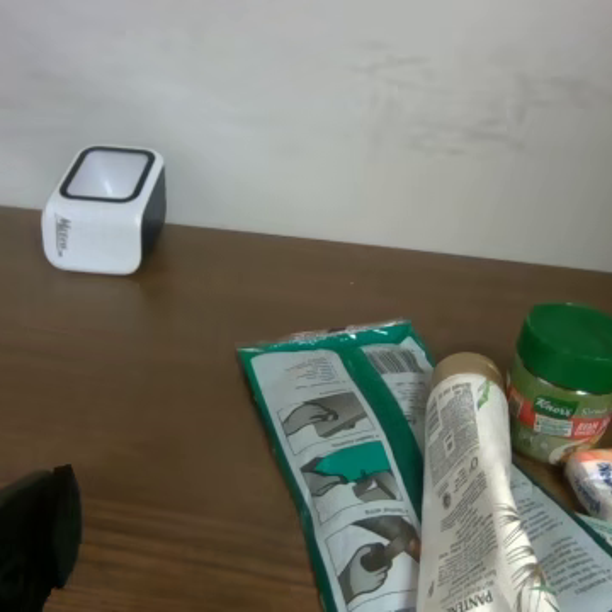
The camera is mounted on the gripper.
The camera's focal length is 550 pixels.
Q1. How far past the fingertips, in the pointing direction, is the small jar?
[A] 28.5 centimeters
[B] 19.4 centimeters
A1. B

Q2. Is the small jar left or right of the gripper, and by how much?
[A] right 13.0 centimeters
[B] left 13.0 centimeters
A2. A

